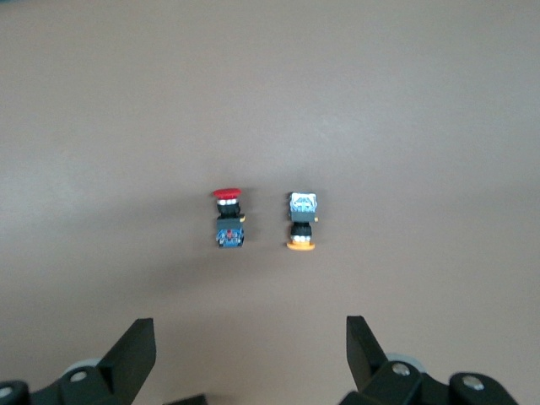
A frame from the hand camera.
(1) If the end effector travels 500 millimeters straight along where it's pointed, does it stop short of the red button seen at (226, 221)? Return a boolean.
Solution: False
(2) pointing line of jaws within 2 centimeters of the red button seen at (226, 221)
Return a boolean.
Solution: False
